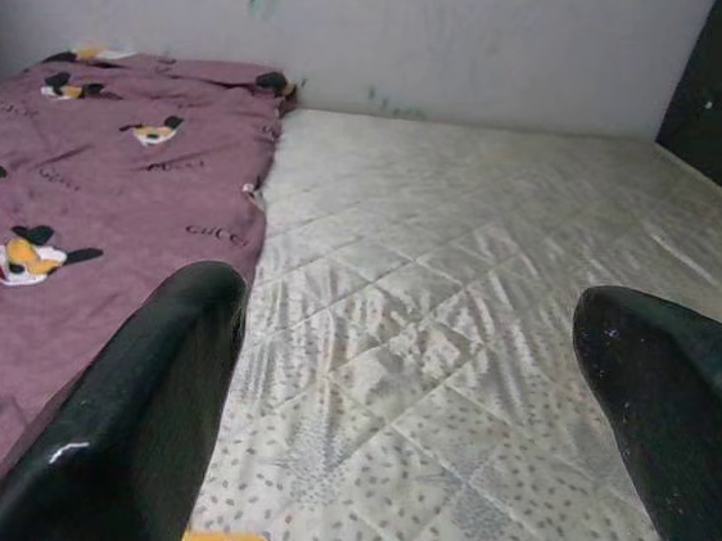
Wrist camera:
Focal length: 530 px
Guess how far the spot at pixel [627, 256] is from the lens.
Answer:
89 centimetres.
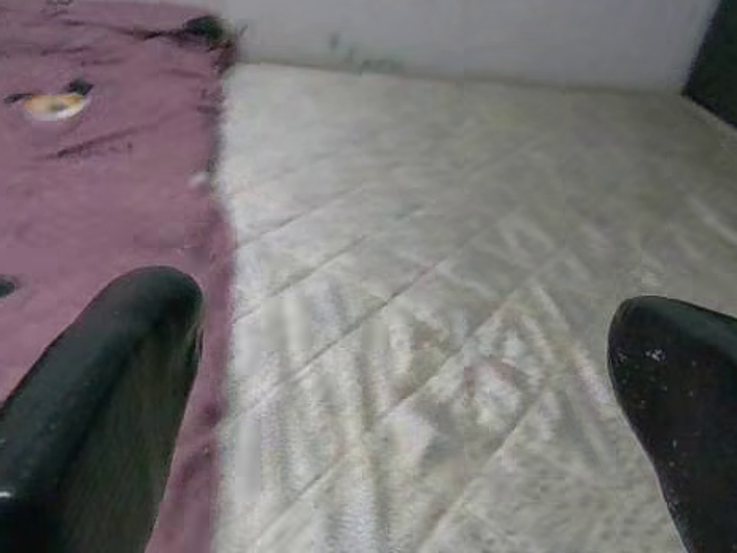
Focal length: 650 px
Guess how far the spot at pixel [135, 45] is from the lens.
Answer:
106 centimetres.
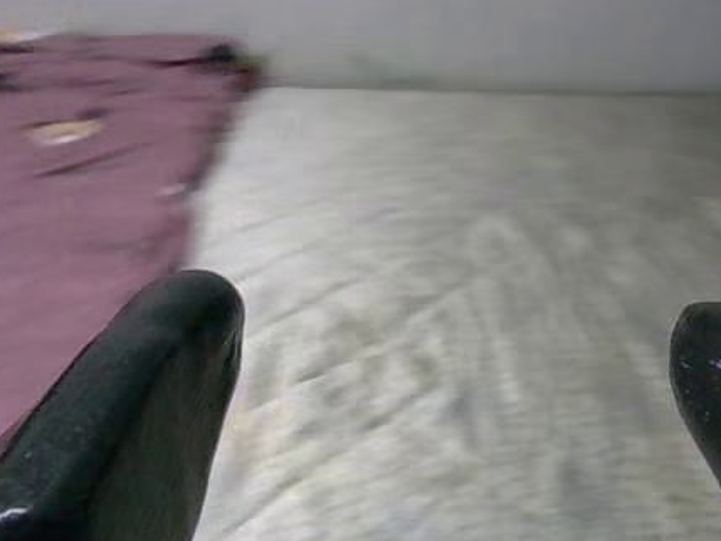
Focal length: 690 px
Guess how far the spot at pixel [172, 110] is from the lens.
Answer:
114 centimetres.
